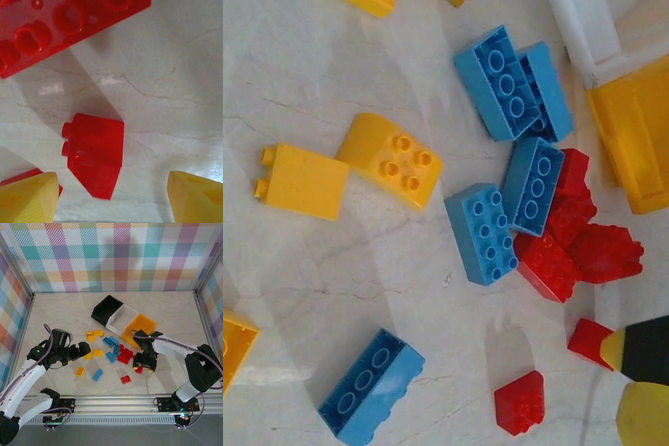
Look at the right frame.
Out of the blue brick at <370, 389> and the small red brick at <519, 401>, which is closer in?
The blue brick
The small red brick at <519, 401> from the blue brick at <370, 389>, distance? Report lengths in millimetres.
~138 mm
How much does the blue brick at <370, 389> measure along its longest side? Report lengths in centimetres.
~6.3 cm
